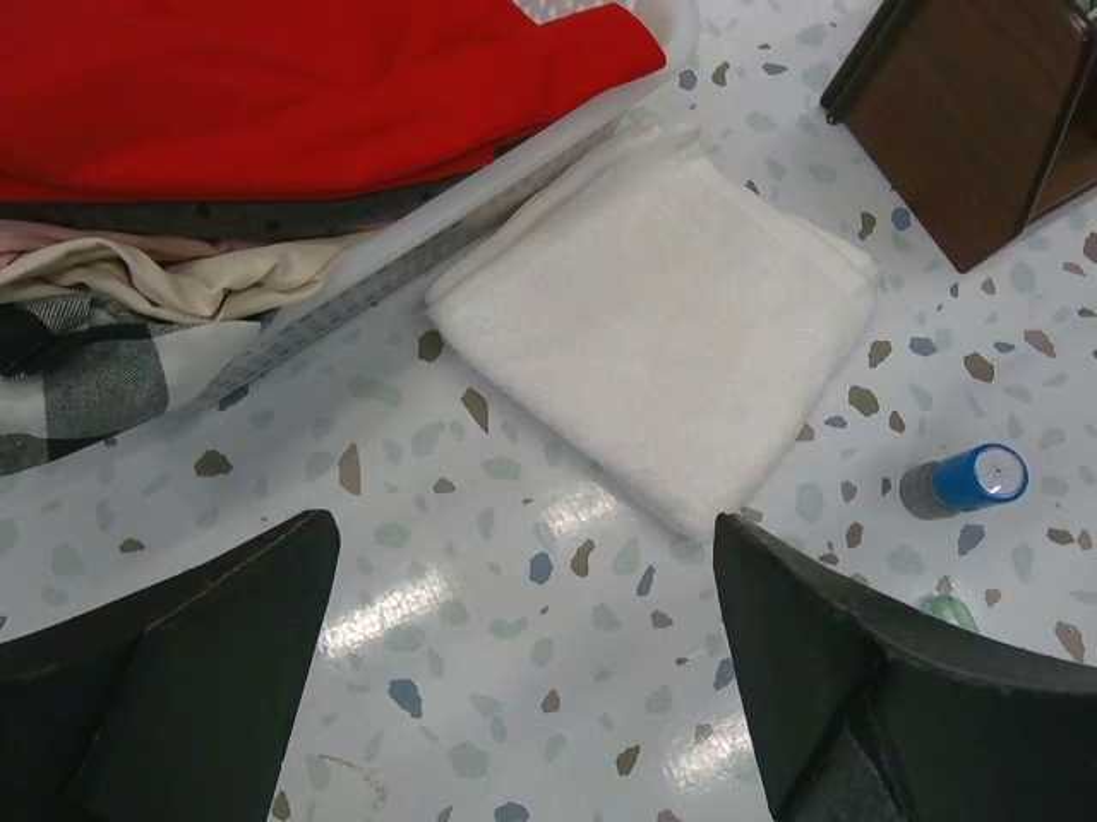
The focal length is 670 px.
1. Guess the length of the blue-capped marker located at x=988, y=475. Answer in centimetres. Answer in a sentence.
Lengthwise, the blue-capped marker located at x=988, y=475 comes in at around 6 cm.
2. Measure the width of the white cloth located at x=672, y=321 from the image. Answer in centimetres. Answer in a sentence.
Side to side, the width of the white cloth located at x=672, y=321 is about 18 cm.
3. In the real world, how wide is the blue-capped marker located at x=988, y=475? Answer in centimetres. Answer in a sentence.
The blue-capped marker located at x=988, y=475 has a width of 3 cm.
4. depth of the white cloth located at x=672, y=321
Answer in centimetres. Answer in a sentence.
Seen from the camera, the white cloth located at x=672, y=321 lies at a depth of 34 cm.
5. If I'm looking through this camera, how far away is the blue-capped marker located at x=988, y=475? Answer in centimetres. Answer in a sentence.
Along the camera's viewing axis, the blue-capped marker located at x=988, y=475 is 29 cm out.
